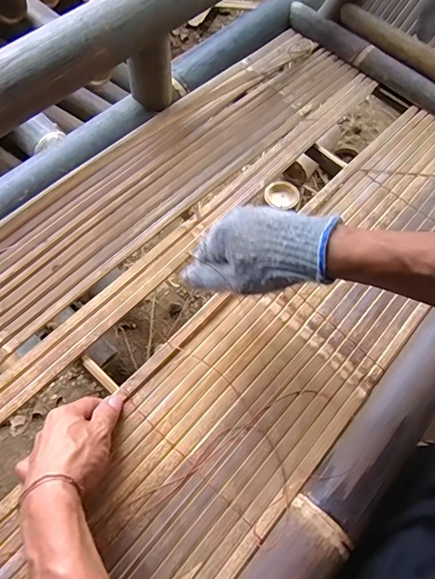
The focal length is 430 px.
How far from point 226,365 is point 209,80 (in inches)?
17.52

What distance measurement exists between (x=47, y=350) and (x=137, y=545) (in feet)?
0.70

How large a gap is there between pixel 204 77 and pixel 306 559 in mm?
639

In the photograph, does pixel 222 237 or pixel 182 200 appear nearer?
pixel 222 237

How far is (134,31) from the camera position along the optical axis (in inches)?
19.11

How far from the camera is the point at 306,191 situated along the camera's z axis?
0.96m

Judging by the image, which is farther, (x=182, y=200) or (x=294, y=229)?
(x=182, y=200)

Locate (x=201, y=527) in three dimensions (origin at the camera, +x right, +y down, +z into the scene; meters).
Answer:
(-0.015, 0.228, 0.420)

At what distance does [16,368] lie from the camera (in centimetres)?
45.9

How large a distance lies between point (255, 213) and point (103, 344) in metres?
0.47

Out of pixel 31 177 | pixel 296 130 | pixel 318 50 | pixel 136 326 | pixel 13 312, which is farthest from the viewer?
pixel 136 326

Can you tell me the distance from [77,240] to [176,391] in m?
0.22

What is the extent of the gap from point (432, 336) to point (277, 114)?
0.38m

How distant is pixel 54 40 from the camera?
43.2 centimetres

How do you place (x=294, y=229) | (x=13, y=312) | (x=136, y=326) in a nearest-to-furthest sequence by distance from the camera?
(x=294, y=229), (x=13, y=312), (x=136, y=326)

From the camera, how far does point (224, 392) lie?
461 mm

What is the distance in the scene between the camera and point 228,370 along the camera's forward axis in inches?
18.87

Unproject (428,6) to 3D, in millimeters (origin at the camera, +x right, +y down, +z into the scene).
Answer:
(334, -449, 652)

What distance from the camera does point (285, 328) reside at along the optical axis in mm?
499

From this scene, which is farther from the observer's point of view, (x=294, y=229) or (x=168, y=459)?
(x=168, y=459)

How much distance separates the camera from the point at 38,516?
12.57 inches

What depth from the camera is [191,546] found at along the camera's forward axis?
16.23 inches

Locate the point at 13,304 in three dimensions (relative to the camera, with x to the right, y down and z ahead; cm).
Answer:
(-22.9, 1.6, 48.5)
